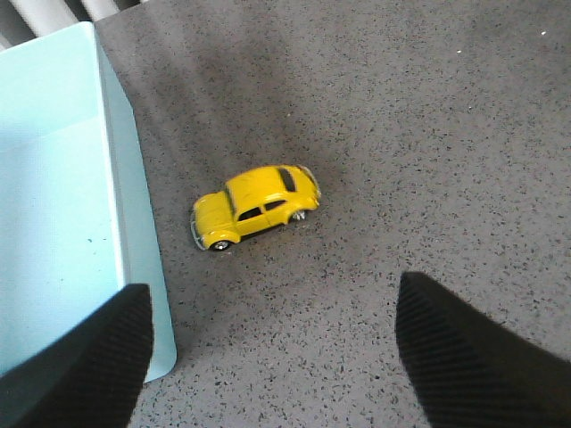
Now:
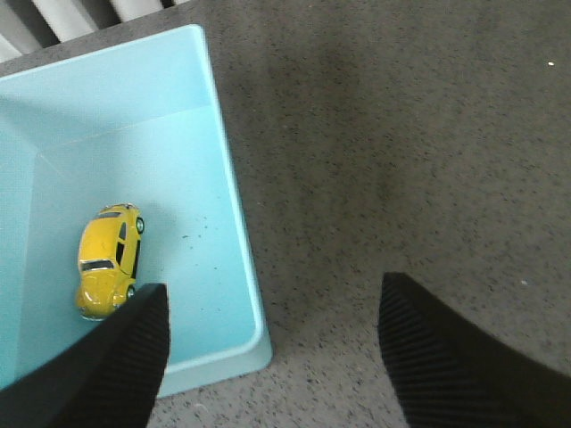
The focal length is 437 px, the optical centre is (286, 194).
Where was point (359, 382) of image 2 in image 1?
[271, 379]
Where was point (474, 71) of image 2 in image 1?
[384, 52]
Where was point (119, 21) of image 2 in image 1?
hidden
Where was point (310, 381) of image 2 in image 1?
[218, 383]
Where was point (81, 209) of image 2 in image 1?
out of view
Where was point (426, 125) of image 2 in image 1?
[339, 106]
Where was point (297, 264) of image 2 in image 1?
[207, 259]
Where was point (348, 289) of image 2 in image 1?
[260, 278]
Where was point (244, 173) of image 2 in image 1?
[154, 173]
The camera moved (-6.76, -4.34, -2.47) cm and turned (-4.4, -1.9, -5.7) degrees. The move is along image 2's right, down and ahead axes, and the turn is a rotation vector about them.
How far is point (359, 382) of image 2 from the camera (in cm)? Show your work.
In image 1: (271, 379)
Lens distortion: small
Without the rotation = (271, 379) rotated by (4.4, 1.9, 5.7) degrees = (270, 339)
Parallax in x = 270 − 359 = -89 px
Pixels from centre = 270 − 286 = -16 px
Depth = (focal length × move right − pixels from centre × move ahead) ÷ parallax = (437 × (-6.76) − (-16) × (-2.47)) ÷ (-89) = (-2954.12 − 39.52) ÷ (-89) = -2993.64 ÷ (-89) = 33.6 cm
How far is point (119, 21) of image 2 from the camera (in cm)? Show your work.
In image 1: hidden, so can't triangulate
Depth by eye ≈ 64.6 cm
